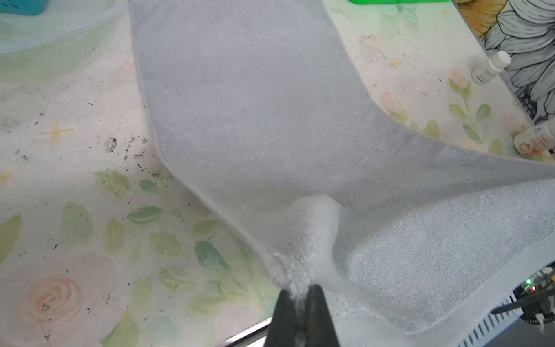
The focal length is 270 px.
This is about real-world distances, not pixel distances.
(1) How far would I have to move to get from pixel column 179, row 153 to pixel column 43, row 233 in a straight line?
Solution: 6.1 in
(2) Give me the direct distance from pixel column 539, row 26 to pixel column 96, row 300.
Solution: 34.4 in
(3) Check whether the distance from the camera to pixel column 96, row 300 exceeds 20 in.
Solution: no
(4) Checking: how far is pixel column 179, row 153 from my camera right now?
Solution: 14.5 in
(5) Given pixel column 311, row 315 and pixel column 293, row 138, return the one closer to the camera.
Solution: pixel column 311, row 315
(6) is pixel column 155, row 98 behind pixel column 43, row 233 depth-wise
Solution: yes
(7) How far away does pixel column 539, row 26 sit from the point where this was shot?
Solution: 20.3 in
